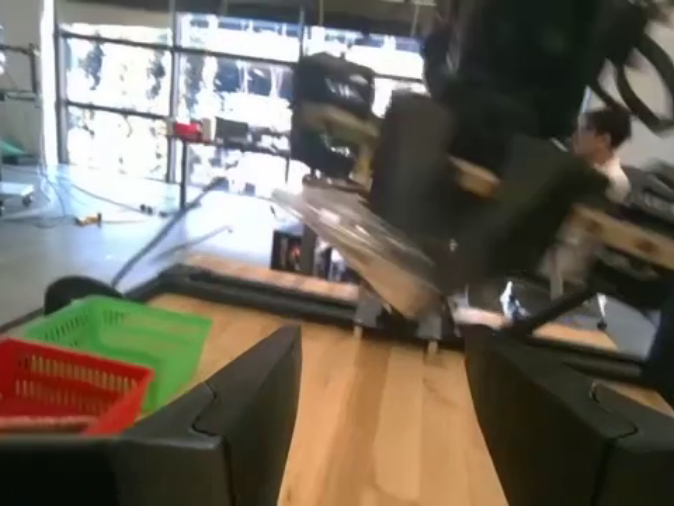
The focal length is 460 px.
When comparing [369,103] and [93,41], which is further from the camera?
[93,41]

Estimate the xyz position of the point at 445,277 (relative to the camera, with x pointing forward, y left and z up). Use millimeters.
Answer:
(147, -35, -8)

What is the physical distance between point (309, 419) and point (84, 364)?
21.3 cm

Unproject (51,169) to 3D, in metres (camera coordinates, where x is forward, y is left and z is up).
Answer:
(4.427, 2.743, 0.803)

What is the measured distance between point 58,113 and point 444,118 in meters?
5.17

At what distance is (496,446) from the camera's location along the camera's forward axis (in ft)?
0.29

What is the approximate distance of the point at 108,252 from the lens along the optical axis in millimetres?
3325

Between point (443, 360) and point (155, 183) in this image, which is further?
point (155, 183)

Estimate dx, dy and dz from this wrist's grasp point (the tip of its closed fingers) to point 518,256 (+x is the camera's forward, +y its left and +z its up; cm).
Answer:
(6.4, -5.7, 1.9)

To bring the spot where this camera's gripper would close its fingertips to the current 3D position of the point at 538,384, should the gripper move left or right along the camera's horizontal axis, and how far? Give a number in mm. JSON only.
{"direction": "right", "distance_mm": 20}

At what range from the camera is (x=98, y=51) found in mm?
4245

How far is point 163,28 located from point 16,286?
2690 millimetres

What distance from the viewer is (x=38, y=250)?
3178 mm

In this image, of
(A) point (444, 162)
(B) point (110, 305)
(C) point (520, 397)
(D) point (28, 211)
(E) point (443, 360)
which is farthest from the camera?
(D) point (28, 211)

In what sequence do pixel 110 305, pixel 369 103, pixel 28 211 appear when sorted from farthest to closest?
pixel 28 211
pixel 110 305
pixel 369 103

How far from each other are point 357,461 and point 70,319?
33.3 cm

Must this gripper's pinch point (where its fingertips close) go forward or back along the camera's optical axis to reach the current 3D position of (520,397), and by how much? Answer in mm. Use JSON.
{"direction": "back", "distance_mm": 30}

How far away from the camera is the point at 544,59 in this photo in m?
0.17

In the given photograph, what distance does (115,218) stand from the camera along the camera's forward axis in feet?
13.17

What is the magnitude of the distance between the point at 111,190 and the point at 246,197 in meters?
1.30

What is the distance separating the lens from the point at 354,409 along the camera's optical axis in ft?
1.57

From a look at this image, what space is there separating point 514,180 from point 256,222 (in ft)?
13.06

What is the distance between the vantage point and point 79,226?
3.77 m

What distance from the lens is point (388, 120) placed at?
0.18 metres

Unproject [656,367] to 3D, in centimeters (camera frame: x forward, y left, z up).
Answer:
(59.2, -42.9, -15.4)

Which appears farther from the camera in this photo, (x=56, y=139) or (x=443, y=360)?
(x=56, y=139)

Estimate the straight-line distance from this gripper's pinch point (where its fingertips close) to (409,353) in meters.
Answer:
0.53
